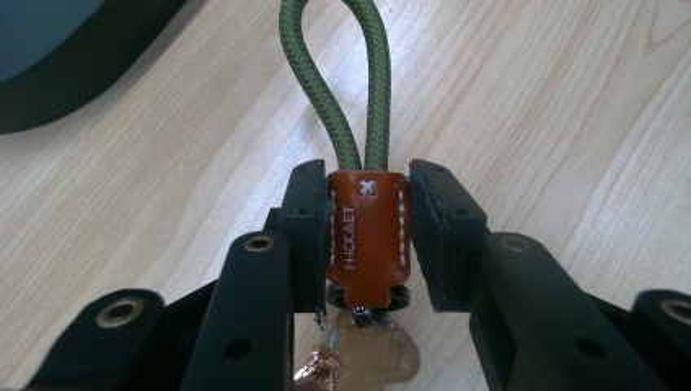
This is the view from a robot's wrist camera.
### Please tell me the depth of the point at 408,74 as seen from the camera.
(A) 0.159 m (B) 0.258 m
(A) 0.159 m

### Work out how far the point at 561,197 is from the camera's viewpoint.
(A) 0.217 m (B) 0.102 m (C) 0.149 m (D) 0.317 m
(C) 0.149 m

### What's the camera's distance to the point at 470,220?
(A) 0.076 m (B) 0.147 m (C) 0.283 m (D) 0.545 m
(A) 0.076 m

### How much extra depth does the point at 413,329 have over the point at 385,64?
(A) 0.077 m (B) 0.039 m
(B) 0.039 m

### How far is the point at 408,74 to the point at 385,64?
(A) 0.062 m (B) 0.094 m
(A) 0.062 m

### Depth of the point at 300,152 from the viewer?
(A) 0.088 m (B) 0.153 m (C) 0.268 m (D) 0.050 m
(B) 0.153 m

